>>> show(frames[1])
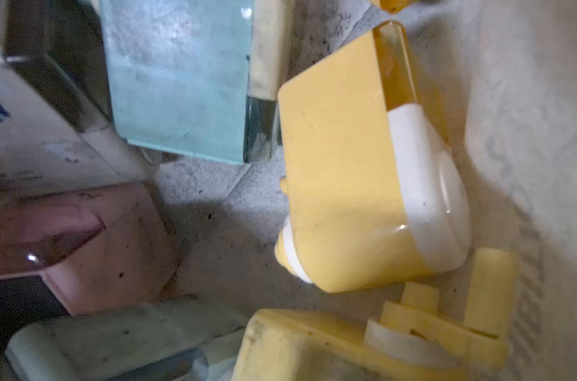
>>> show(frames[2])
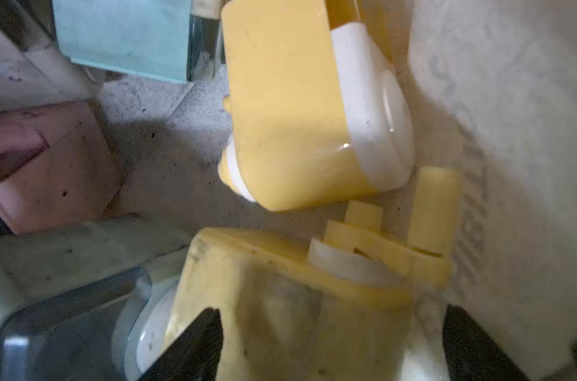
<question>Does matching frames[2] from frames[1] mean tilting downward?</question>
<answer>yes</answer>
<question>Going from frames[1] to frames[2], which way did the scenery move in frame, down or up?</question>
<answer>up</answer>
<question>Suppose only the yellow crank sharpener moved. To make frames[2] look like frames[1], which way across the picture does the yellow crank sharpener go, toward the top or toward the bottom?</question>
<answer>toward the bottom</answer>
